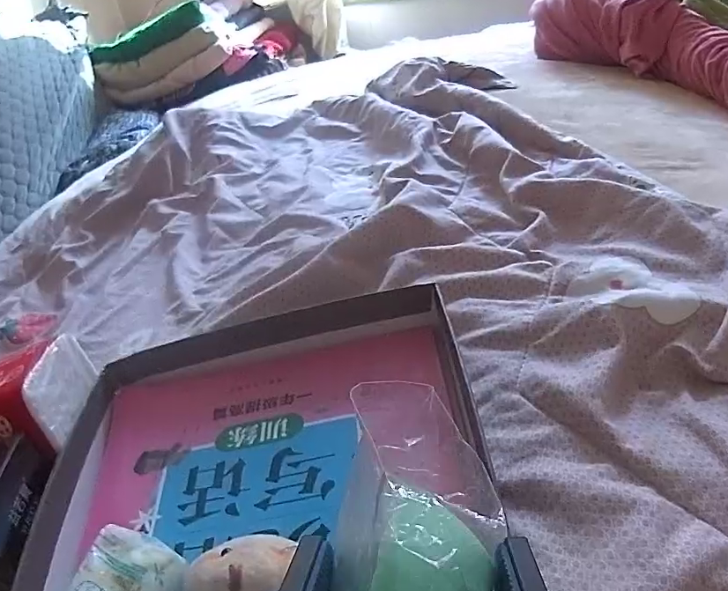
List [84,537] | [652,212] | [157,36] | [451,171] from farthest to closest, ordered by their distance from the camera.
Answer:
[157,36]
[451,171]
[652,212]
[84,537]

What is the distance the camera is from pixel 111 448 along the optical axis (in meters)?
0.300

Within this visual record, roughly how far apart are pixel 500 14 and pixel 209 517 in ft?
9.865

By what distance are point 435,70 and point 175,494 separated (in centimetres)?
72.3

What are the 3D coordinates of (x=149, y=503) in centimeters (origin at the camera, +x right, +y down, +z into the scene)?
(-11.7, 10.4, 25.8)

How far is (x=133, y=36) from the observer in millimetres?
1692

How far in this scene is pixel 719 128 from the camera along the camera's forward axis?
571 millimetres

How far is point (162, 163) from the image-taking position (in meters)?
0.720

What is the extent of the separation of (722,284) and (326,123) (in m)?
0.656

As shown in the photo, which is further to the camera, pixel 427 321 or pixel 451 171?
pixel 451 171

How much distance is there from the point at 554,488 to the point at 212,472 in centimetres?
17.2

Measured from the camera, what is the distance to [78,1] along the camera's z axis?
208.4 centimetres

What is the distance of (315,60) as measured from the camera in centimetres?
244.5

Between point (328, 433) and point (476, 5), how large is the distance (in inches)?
115.55

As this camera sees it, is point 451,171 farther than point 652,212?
Yes

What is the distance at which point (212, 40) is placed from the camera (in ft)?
5.671

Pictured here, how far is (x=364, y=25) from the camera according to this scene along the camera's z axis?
2.685 meters

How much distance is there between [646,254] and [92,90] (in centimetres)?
184.7

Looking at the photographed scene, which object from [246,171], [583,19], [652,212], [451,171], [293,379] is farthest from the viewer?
[583,19]

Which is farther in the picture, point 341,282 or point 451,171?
point 451,171

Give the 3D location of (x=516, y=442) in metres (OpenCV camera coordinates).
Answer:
(0.070, 0.066, 0.234)

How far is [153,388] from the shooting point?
332 mm

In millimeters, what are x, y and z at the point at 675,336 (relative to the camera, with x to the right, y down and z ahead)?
(164, 15, 255)
